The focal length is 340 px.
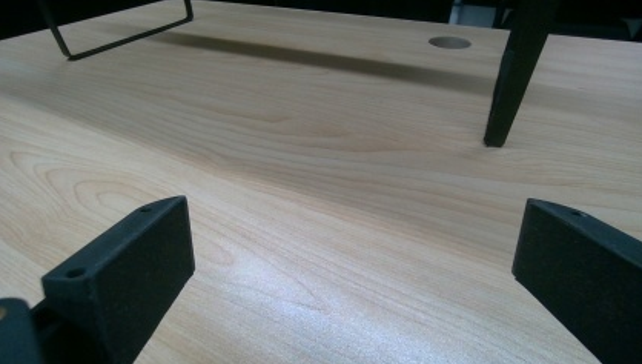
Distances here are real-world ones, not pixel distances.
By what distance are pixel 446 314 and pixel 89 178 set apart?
10.98 inches

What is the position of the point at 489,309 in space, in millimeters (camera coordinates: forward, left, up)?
(174, -88, -67)

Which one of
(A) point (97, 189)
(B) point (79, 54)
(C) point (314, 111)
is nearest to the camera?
(A) point (97, 189)

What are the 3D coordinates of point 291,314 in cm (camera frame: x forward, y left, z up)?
(17.4, 1.6, -6.9)

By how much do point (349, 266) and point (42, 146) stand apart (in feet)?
1.004

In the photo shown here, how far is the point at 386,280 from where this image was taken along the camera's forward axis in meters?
0.190

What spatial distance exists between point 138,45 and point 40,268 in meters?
0.474

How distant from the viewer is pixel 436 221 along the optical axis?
0.226m

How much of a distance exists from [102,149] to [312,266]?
0.769ft

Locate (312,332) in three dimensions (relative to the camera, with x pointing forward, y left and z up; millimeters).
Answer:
(166, 4, -75)

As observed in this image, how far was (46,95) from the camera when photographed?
0.396 meters

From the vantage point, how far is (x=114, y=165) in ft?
0.927

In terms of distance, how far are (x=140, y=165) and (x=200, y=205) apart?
0.271 feet

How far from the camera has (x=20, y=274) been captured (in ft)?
0.643

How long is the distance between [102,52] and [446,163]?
54.6 cm

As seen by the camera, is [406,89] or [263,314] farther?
[406,89]

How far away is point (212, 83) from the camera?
1.379ft

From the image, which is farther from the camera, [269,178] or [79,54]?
[79,54]

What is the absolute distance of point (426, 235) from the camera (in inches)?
8.50

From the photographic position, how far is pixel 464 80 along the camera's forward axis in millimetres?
414

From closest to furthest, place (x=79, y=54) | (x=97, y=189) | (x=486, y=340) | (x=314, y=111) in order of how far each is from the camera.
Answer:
(x=486, y=340)
(x=97, y=189)
(x=314, y=111)
(x=79, y=54)

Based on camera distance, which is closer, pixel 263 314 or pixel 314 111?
pixel 263 314

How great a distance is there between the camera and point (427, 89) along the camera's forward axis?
394 millimetres
